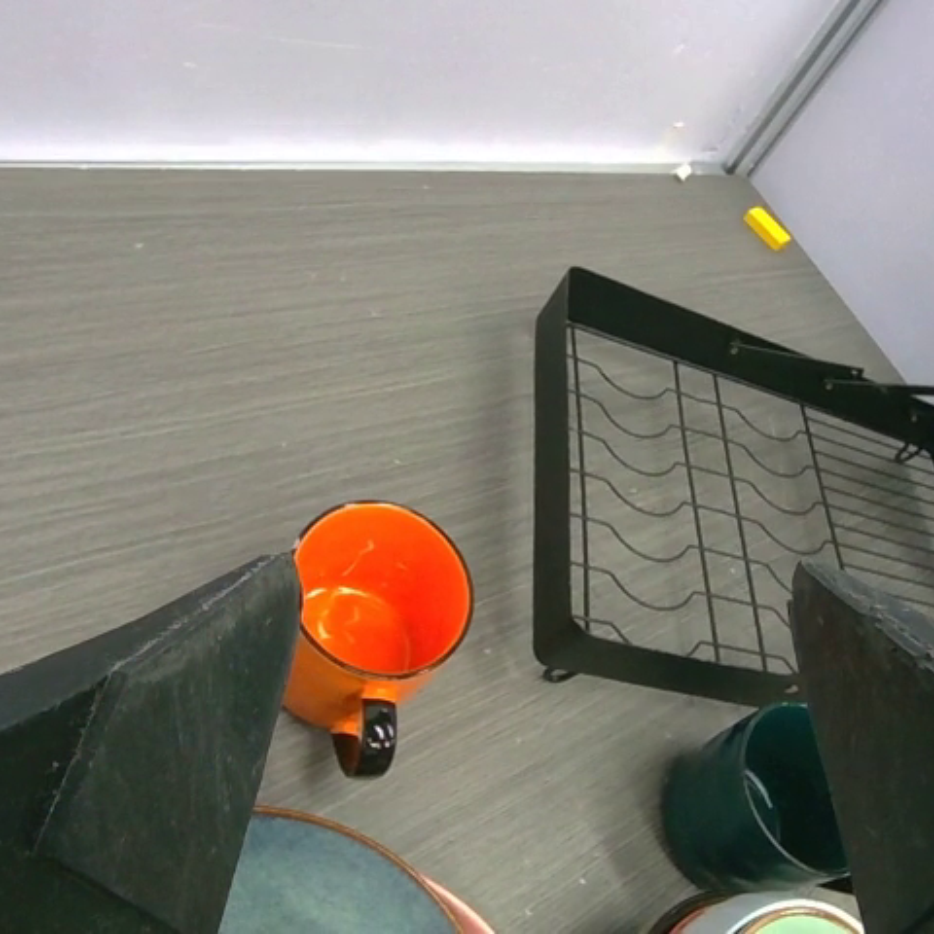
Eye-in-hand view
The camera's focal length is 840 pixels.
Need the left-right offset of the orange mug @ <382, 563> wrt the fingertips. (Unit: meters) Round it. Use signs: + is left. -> 0.09
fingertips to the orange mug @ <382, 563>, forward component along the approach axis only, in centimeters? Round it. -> 16
